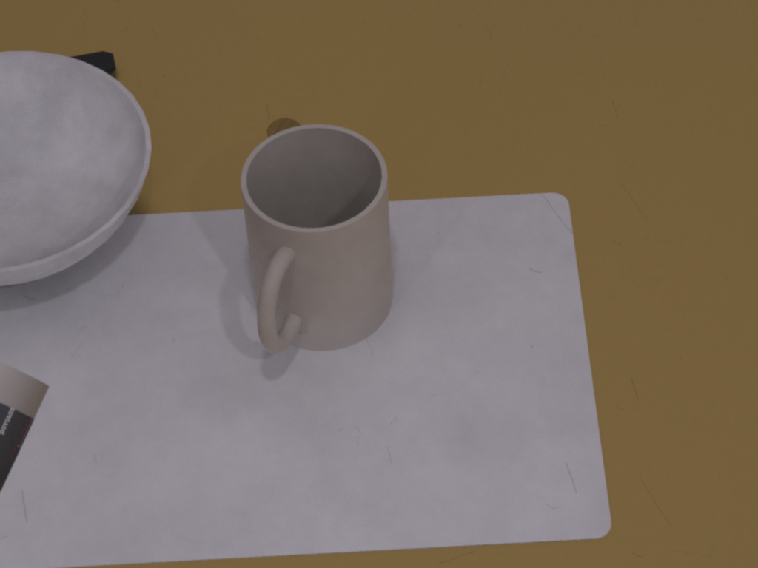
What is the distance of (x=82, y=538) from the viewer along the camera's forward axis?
1129 millimetres

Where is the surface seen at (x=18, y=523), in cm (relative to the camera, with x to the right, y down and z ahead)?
(-19.2, 12.8, 113.6)

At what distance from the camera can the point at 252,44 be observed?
4.483 ft

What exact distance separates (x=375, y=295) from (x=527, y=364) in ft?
0.307

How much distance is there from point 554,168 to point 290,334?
0.215m

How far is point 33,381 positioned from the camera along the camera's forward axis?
2.867 ft

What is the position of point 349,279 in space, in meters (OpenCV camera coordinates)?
(-0.016, -0.003, 1.161)

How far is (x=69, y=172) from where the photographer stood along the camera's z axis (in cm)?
129.1

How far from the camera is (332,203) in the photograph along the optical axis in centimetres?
122.1

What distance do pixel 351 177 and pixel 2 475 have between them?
1.236ft

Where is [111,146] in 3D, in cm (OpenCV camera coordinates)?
(-16.1, -8.3, 128.1)

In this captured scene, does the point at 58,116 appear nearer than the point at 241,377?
No

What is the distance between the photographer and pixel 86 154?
1291mm

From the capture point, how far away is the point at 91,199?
1.276m

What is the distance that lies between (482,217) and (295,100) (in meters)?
0.153

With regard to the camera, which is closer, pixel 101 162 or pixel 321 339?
pixel 321 339

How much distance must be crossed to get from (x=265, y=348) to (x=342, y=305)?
0.051m

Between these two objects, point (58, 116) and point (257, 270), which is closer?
point (257, 270)

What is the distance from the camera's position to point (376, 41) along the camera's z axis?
4.476ft

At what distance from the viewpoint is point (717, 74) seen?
1.335 metres

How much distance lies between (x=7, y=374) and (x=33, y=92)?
1.527 feet
